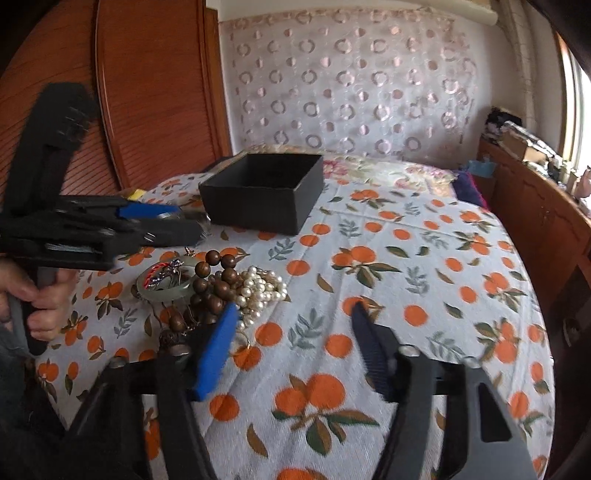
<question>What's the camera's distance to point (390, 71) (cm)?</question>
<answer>135.2 centimetres</answer>
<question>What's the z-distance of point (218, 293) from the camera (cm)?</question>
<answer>16.7 centimetres</answer>
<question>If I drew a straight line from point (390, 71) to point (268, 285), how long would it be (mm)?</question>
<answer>2095 millimetres</answer>
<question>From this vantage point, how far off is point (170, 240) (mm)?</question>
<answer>129 millimetres</answer>
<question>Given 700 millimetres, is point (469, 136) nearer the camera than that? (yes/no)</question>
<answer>no</answer>
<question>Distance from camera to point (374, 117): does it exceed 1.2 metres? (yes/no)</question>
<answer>yes</answer>
